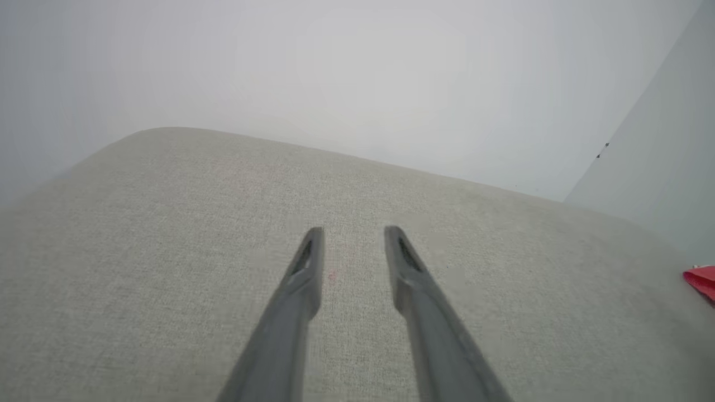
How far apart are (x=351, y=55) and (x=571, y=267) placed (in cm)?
51.4

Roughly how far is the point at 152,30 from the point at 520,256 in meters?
0.727

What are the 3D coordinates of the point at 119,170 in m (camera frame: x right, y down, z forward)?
(-0.295, -0.023, 0.338)

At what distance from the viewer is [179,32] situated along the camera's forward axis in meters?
0.520

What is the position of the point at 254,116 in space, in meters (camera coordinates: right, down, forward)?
(-0.224, -0.162, 0.619)

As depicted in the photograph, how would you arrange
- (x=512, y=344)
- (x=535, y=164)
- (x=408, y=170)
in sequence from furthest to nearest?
(x=535, y=164) > (x=408, y=170) > (x=512, y=344)

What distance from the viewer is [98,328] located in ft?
0.583

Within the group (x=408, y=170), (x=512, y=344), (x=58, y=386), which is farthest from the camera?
(x=408, y=170)

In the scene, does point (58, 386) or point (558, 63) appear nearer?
point (58, 386)

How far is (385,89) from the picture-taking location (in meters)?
0.602

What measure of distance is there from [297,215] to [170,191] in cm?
14.6

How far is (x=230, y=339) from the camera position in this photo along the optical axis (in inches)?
7.59

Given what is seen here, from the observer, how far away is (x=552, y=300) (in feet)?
0.940

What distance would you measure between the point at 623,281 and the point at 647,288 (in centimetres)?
3.9

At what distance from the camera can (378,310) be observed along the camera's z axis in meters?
0.234

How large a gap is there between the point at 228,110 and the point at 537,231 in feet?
2.060

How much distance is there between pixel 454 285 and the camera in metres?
0.273

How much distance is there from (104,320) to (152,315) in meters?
0.030

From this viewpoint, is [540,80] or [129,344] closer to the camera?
[129,344]

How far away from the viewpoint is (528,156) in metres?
0.713

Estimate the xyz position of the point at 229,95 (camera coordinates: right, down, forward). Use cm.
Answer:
(-26.9, -19.9, 59.0)

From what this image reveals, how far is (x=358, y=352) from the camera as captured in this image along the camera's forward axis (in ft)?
0.673

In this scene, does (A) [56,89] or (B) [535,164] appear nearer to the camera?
(A) [56,89]
